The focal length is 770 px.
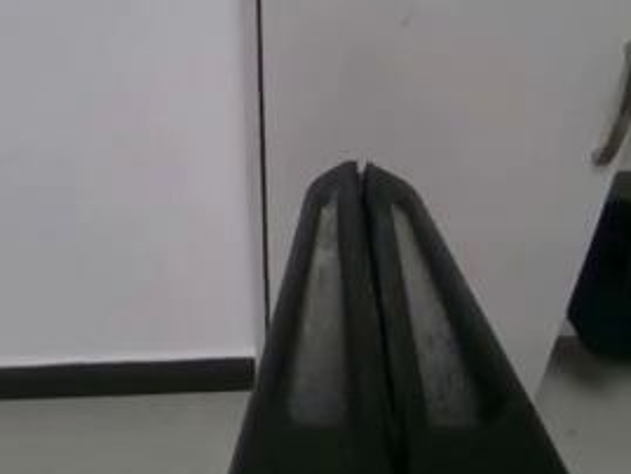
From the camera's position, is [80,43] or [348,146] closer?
[348,146]

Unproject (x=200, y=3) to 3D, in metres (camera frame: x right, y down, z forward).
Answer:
(-0.110, -0.224, 0.729)

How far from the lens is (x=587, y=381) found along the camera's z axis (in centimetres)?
100.9

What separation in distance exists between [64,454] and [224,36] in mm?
639

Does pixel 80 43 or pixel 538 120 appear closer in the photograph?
pixel 538 120

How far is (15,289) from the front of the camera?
976mm

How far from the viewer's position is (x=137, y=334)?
1053mm

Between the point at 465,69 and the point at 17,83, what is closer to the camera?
the point at 465,69

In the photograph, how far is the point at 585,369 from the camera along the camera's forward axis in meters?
1.022

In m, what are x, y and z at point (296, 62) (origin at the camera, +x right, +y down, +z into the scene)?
(-0.011, -0.101, 0.443)

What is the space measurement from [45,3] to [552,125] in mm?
484

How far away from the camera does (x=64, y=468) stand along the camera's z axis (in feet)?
3.432

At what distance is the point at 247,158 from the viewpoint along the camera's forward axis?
0.482 m

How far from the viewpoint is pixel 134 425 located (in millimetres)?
1092

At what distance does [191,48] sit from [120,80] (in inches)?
3.24

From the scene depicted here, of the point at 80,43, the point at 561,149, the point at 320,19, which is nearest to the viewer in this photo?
the point at 320,19

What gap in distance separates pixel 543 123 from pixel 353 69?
0.138 meters

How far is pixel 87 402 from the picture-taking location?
1116 millimetres

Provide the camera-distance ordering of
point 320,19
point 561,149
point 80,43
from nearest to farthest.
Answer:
point 320,19 < point 561,149 < point 80,43

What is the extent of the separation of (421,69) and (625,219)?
50.7cm

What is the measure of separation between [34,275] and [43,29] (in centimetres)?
35.0

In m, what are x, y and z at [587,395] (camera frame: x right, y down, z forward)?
(0.348, 0.202, 0.994)

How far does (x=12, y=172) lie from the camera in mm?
847
